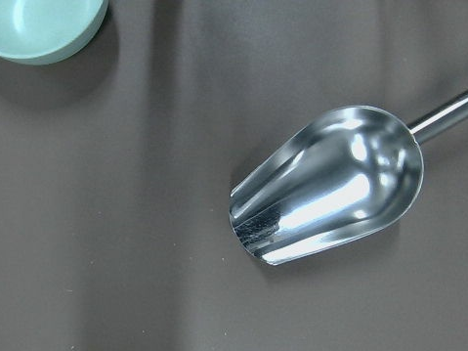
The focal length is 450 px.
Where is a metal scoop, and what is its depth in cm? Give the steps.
Position in the image: (345, 178)
Edge pixels: (340, 109), (379, 229)
Apparent size = sqrt((379 - 340)^2 + (229 - 109)^2) = 126 px
Physical size ≈ 9.7 cm
Distance from the camera = focal length * physical size / apparent size = 450 * 9.7 / 126 = 34.6 cm
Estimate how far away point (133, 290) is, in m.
0.395
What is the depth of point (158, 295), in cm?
39.3
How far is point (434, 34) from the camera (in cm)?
37.5
